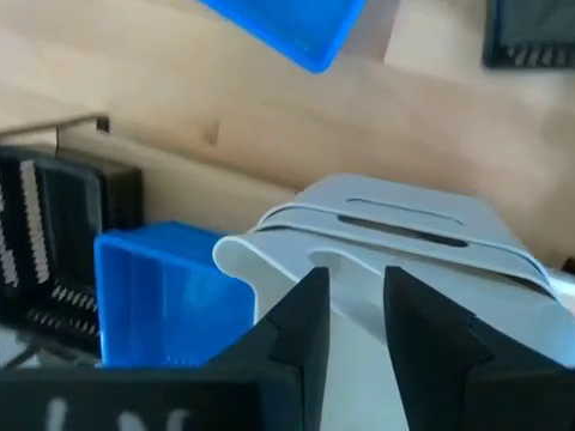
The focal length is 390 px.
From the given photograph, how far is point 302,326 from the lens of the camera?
69 mm

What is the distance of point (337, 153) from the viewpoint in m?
0.294

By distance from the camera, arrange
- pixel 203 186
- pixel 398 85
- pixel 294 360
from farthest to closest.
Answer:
pixel 203 186
pixel 398 85
pixel 294 360

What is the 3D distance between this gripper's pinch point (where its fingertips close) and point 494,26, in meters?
0.186

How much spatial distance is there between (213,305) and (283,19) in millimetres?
250

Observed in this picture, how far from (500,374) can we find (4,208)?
1.259 feet

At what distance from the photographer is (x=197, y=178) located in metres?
0.332

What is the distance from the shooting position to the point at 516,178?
263mm

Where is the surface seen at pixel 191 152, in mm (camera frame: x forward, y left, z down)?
(331, 79, -53)

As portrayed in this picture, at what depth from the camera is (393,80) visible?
264mm

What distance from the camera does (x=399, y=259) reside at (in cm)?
15.9

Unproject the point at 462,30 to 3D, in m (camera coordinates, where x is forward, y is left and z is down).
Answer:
(0.241, -0.114, -0.121)

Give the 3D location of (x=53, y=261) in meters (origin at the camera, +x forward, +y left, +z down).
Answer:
(0.382, 0.218, 0.043)

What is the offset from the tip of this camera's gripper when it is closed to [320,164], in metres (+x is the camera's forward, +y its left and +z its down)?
(0.194, -0.005, -0.059)

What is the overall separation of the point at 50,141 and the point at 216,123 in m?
0.169

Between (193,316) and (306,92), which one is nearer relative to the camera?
(306,92)

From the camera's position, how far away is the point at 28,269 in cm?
36.5

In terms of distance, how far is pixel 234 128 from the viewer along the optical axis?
1.022 ft

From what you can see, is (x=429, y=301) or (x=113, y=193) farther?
(x=113, y=193)

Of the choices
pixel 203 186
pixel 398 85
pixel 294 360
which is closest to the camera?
pixel 294 360

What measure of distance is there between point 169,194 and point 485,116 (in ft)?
0.852

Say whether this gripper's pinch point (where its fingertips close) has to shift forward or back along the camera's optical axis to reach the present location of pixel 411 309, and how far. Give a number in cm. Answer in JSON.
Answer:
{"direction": "back", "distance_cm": 3.1}

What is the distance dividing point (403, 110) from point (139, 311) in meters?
0.269

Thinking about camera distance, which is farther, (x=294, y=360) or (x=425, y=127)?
(x=425, y=127)

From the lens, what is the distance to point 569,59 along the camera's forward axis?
194 millimetres

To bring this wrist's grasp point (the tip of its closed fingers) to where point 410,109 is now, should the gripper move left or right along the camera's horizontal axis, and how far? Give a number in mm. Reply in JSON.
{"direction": "right", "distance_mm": 67}

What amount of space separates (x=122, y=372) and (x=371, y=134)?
268 millimetres
